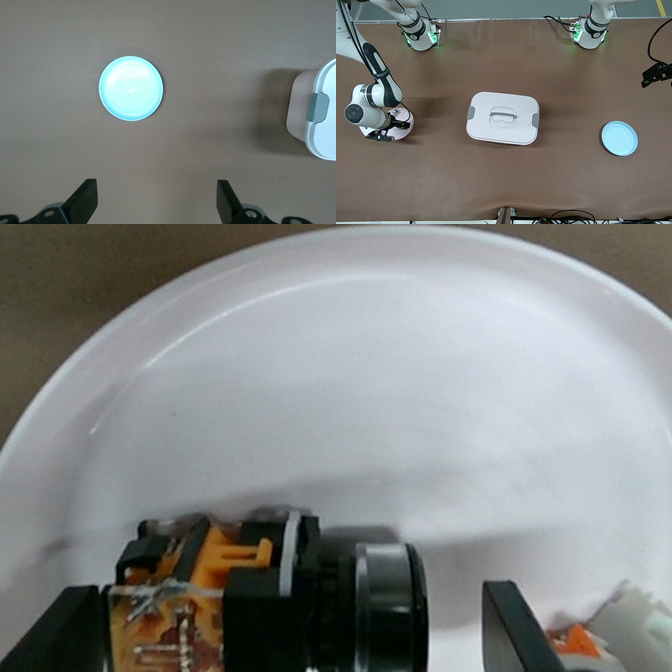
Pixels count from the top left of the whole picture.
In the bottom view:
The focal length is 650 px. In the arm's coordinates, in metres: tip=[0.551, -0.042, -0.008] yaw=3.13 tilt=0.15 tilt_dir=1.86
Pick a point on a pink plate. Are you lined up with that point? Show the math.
Pink plate: at (465, 357)
Spot straight below the gripper: (291, 595)
Offset right in the image ≈ 0.041 m
Offset up in the image ≈ 0.062 m
Image right, in the arm's axes = (cos(yaw), sin(yaw)) = (cos(3.13), sin(3.13)) = (-1.000, 0.012)
Image up, in the arm's axes = (-sin(yaw), cos(yaw)) = (-0.012, -1.000)
Move = offset right · image right + offset up · image up = 0.041 · (-1.000, 0.012) + 0.062 · (-0.012, -1.000) = (-0.042, -0.062) m
Target = tip + move = (0.551, -0.042) + (-0.042, -0.062) = (0.509, -0.104) m
Distance to move = √((-0.042)² + (-0.062)²) = 0.075 m
Lined up (within 0.02 m)? 0.075 ≥ 0.02, so no
